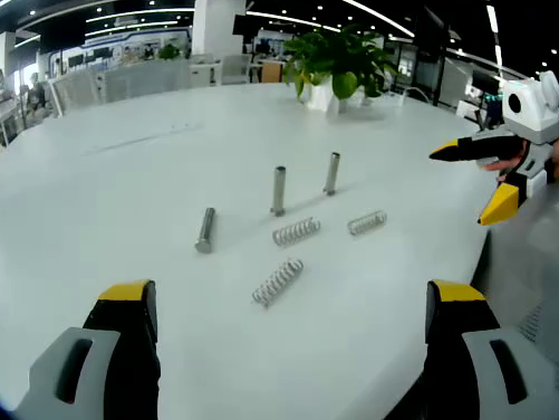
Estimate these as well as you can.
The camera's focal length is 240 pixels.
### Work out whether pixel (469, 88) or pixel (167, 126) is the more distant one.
pixel (469, 88)

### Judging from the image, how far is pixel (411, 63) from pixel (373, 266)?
around 6.5 m

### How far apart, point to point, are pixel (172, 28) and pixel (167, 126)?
around 5.7 m

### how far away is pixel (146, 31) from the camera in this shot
around 3.7 m

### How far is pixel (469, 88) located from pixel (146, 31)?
around 7.6 m

